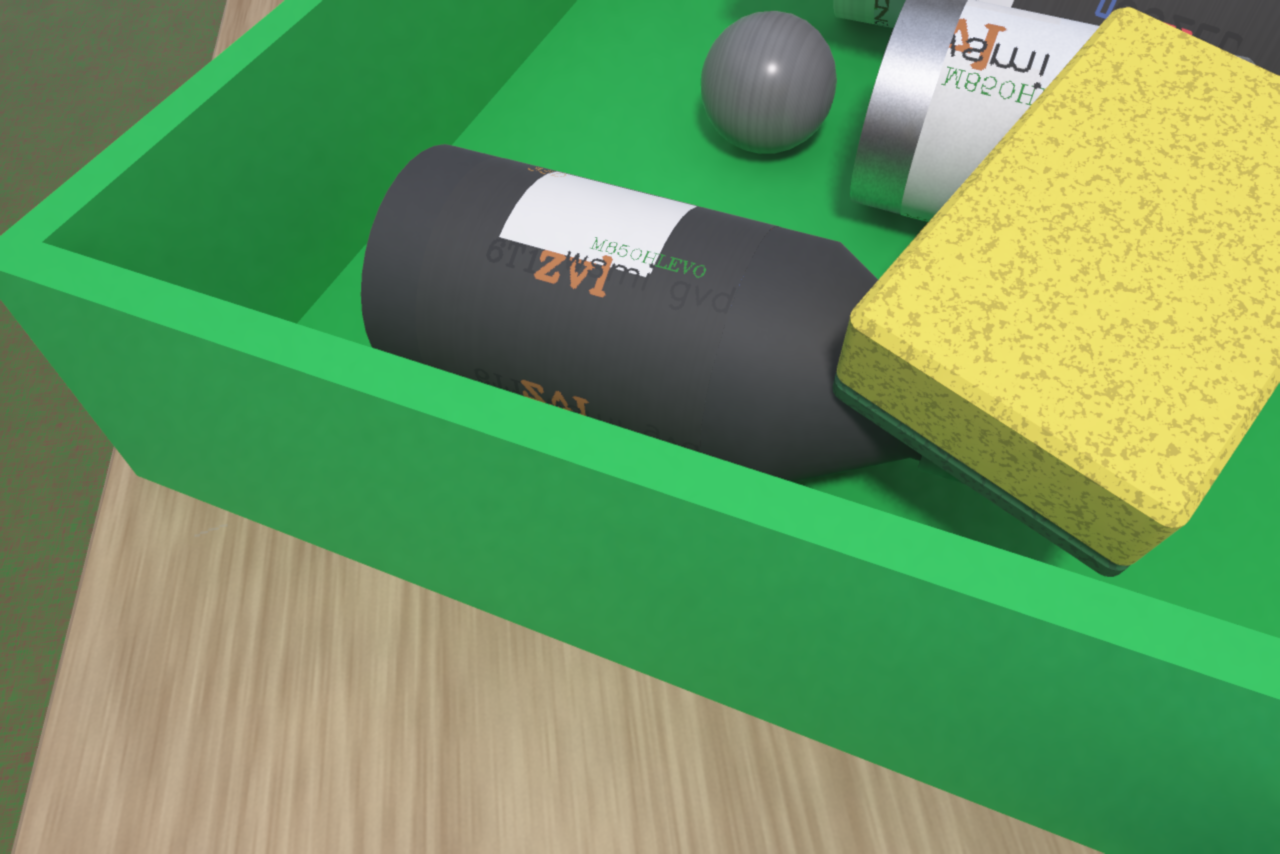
- Check which of the sponge at (1093, 297) and the ball at (768, 82) is farther from the camera.
- The ball
- For point (737, 333) and point (1154, 617), which is farther from the camera?
- Point (737, 333)
- Of the bottle at (624, 310) and point (62, 495), which is a longer way from the camera?
- Point (62, 495)
- Could you check which is nearer to the camera, point (12, 333) or point (601, 44)?
- Point (601, 44)
- Does point (160, 65) appear closer to the camera than point (133, 327) in this picture?
- Nope
